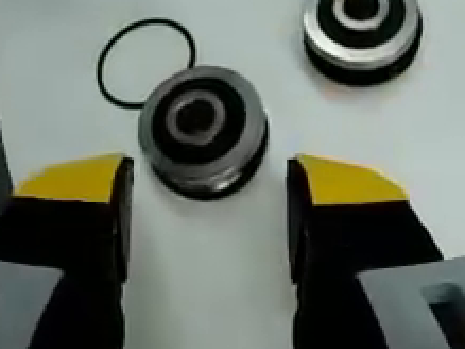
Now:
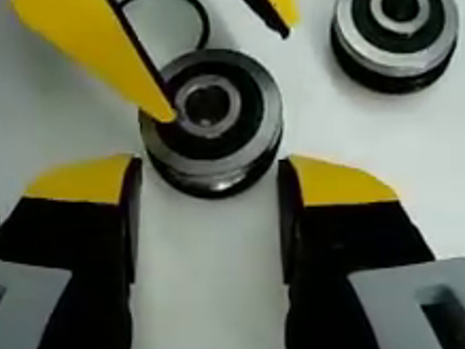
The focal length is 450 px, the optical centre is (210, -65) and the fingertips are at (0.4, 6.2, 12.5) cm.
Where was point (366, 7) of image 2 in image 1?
[330, 11]
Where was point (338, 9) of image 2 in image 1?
[305, 17]
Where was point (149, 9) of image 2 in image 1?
[140, 39]
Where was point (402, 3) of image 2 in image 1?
[363, 3]
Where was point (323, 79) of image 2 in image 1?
[299, 80]
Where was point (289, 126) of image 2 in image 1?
[273, 127]
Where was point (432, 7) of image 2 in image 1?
[392, 3]
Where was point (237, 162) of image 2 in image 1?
[228, 164]
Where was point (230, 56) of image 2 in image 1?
[212, 71]
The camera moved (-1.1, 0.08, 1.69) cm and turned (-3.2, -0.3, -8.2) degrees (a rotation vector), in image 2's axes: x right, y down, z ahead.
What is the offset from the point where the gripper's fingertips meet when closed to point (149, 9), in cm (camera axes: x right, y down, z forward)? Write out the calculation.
Same point in image 1: (140, 39)
Lens distortion: too large to triangulate
Estimated depth ≈ 17.3 cm
Right of the camera = (x - centre x) * depth / focal length = (149 - 210) * 17.3 / 450 = -2.3 cm
Down from the camera = (y - centre y) * depth / focal length = (9 - (-65)) * 17.3 / 450 = 2.8 cm
Offset = (right, down, depth) - fingertips = (-2.3, 2.8, 17.3) - (0.4, 6.2, 12.5) = (-2.7, -3.4, 4.8) cm
Would the fingertips close on that exact spot? no
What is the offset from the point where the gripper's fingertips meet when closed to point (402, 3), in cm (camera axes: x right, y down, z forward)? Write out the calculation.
Same point in image 1: (363, 3)
Lens distortion: too large to triangulate
Estimated depth ≈ 13.4 cm
Right of the camera ≈ 6.1 cm
Down from the camera ≈ 2.2 cm
Offset = (right, down, depth) - fingertips = (6.1, 2.2, 13.4) - (0.4, 6.2, 12.5) = (5.7, -4.0, 0.9) cm
Would the fingertips close on that exact spot? no
